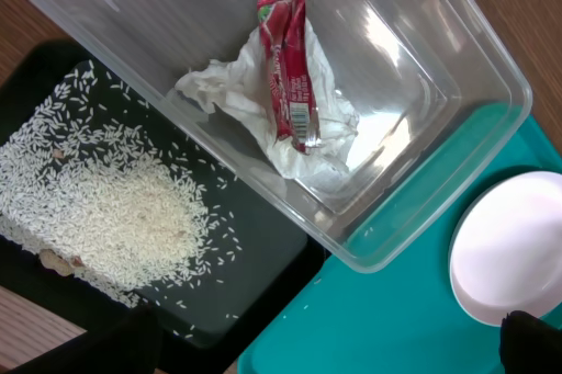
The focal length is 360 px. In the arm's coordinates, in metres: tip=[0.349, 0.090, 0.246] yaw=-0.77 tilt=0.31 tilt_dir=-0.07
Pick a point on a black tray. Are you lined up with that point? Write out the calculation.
Black tray: pixel (195, 358)
Spot straight below the gripper: (271, 171)
Offset right in the image: about -0.081 m
Offset up in the image: about -0.192 m
Image right, in the arm's axes = (cos(yaw), sin(yaw)) = (cos(-0.77), sin(-0.77)) = (0.718, -0.696)
Image up, in the arm's axes = (-sin(yaw), cos(yaw)) = (0.696, 0.718)
Move = offset right * image right + offset up * image up = -0.081 * (0.718, -0.696) + (-0.192) * (0.696, 0.718) = (-0.192, -0.081) m
Goal = tip + move = (0.349, 0.090) + (-0.192, -0.081) = (0.157, 0.009) m
Distance to move = sqrt((-0.192)^2 + (-0.081)^2) = 0.208 m
Lined up (within 0.02 m)? 0.208 >= 0.02, so no
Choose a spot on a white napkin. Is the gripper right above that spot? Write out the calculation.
White napkin: pixel (229, 86)
Spot straight below the gripper: (271, 171)
Offset right in the image: about -0.029 m
Offset up in the image: about 0.070 m
Image right, in the arm's axes = (cos(yaw), sin(yaw)) = (cos(-0.77), sin(-0.77)) = (0.718, -0.696)
Image up, in the arm's axes = (-sin(yaw), cos(yaw)) = (0.696, 0.718)
Move = offset right * image right + offset up * image up = -0.029 * (0.718, -0.696) + 0.070 * (0.696, 0.718) = (0.028, 0.070) m
Goal = tip + move = (0.349, 0.090) + (0.028, 0.070) = (0.377, 0.160) m
Distance to move = sqrt(0.028^2 + 0.070^2) = 0.075 m
Lined up (within 0.02 m)? 0.075 >= 0.02, so no
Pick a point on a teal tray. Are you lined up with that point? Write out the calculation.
Teal tray: pixel (373, 333)
Spot straight below the gripper: (271, 171)
Offset right in the image: about 0.109 m
Offset up in the image: about -0.198 m
Image right, in the arm's axes = (cos(yaw), sin(yaw)) = (cos(-0.77), sin(-0.77)) = (0.718, -0.696)
Image up, in the arm's axes = (-sin(yaw), cos(yaw)) = (0.696, 0.718)
Move = offset right * image right + offset up * image up = 0.109 * (0.718, -0.696) + (-0.198) * (0.696, 0.718) = (-0.060, -0.218) m
Goal = tip + move = (0.349, 0.090) + (-0.060, -0.218) = (0.289, -0.128) m
Distance to move = sqrt((-0.060)^2 + (-0.218)^2) = 0.226 m
Lined up (within 0.02 m)? 0.226 >= 0.02, so no
